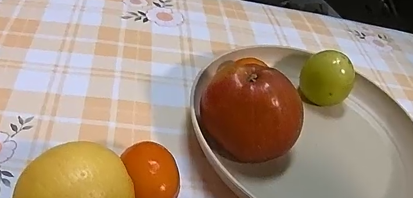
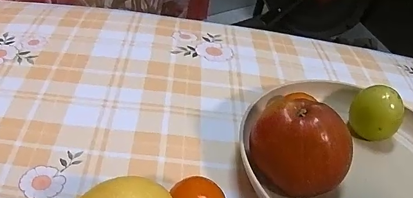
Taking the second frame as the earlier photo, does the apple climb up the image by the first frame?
yes
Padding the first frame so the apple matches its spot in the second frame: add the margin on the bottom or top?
top
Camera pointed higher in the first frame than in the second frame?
no
